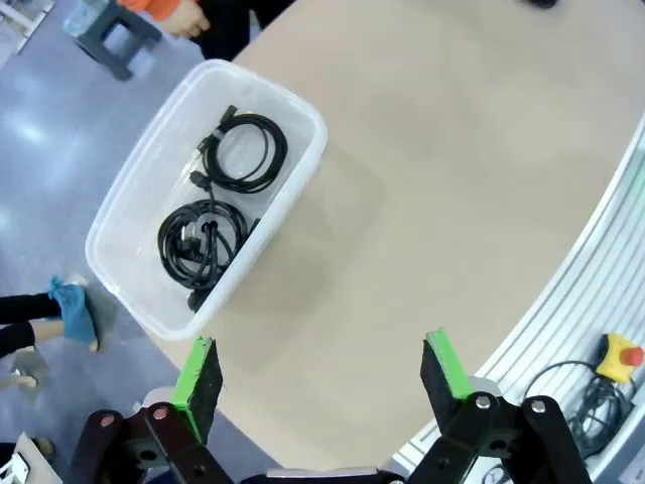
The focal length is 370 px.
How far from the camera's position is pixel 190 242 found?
49.1cm

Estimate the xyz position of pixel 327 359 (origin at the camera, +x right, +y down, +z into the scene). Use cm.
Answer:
(0.7, 15.3, 49.3)

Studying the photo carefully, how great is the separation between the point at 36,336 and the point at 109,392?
1.561ft

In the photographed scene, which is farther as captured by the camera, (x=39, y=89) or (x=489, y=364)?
(x=39, y=89)

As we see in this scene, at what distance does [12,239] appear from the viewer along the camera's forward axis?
5.547 ft

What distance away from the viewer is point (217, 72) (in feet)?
1.38

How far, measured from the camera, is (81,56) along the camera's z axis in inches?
67.22

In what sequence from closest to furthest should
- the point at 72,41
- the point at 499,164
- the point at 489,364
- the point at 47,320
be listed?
the point at 499,164
the point at 489,364
the point at 47,320
the point at 72,41

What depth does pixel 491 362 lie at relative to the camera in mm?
595

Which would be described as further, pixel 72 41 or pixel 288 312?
pixel 72 41

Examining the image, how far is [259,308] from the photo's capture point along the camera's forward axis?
1.676 ft

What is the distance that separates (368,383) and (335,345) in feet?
0.24

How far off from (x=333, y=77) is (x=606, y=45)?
53.2 centimetres

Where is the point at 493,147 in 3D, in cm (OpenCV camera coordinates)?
(24.9, -14.7, 47.8)

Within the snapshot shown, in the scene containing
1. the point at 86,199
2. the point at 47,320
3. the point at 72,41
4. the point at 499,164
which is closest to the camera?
the point at 499,164

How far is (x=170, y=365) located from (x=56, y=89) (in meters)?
1.85

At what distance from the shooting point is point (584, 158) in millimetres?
455

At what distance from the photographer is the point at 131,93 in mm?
1609

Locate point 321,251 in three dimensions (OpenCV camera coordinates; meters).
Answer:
(0.000, 0.004, 0.504)

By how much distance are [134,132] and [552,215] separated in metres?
1.77

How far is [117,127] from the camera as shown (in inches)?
63.21

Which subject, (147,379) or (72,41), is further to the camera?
(72,41)

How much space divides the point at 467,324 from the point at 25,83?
2.97 metres
